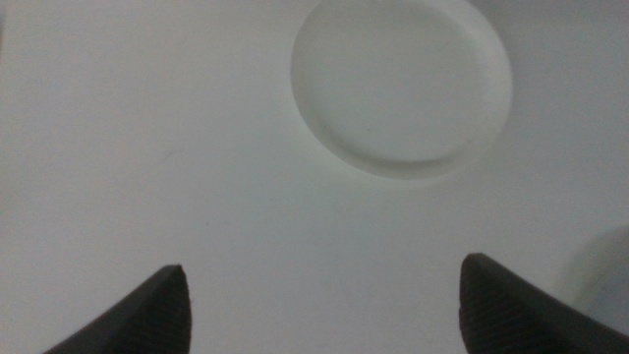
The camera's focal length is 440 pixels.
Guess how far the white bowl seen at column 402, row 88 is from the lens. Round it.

37 centimetres.

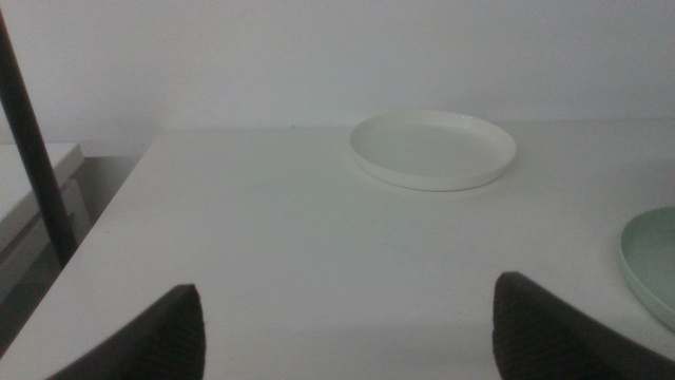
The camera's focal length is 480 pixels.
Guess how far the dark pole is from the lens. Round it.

40 centimetres.

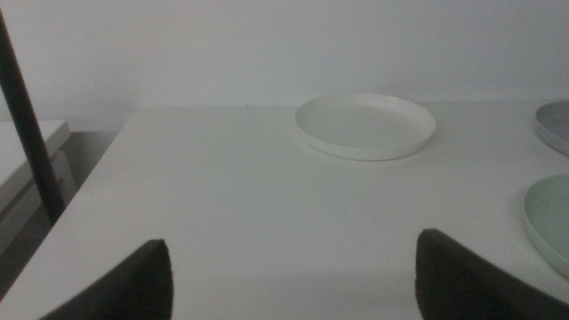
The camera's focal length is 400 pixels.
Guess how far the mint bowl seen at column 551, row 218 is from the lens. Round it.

38 centimetres.

